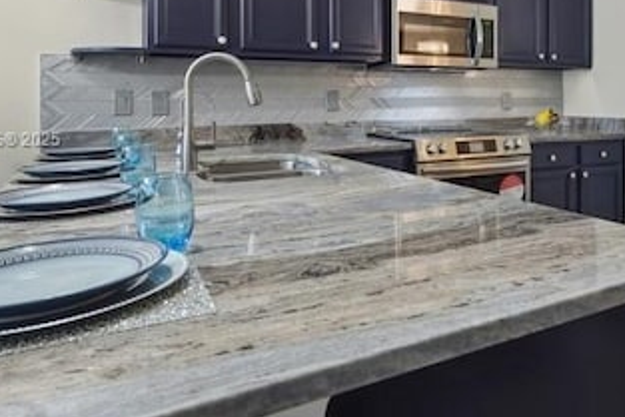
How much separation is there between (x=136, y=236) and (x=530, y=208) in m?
0.76

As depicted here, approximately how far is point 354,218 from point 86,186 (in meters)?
0.85

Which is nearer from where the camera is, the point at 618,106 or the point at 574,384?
the point at 574,384

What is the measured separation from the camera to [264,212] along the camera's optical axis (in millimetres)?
1351

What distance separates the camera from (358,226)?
3.83 ft

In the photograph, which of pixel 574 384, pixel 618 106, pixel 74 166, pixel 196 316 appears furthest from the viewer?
pixel 618 106

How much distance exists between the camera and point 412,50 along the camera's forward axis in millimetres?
3443

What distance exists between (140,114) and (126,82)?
0.59ft

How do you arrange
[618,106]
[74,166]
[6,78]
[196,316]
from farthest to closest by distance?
[618,106] → [6,78] → [74,166] → [196,316]

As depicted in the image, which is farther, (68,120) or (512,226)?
(68,120)

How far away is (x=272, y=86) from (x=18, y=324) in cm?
303

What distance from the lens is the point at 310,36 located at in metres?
3.27

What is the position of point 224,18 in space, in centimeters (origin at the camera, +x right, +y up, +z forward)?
(-42, 96, 310)

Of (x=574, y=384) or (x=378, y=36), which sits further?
(x=378, y=36)

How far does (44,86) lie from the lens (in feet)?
10.6

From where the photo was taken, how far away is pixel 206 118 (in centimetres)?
354

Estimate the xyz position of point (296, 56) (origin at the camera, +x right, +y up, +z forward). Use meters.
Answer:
(-0.07, 0.83, 3.28)

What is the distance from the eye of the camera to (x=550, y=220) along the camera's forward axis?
111cm

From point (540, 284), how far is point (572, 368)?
0.29 meters

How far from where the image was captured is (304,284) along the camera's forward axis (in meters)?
0.83

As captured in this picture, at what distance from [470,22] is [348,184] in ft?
7.60

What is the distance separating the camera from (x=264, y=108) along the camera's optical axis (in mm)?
3624

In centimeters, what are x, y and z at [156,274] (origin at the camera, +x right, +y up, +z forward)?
(-19, -8, 85)
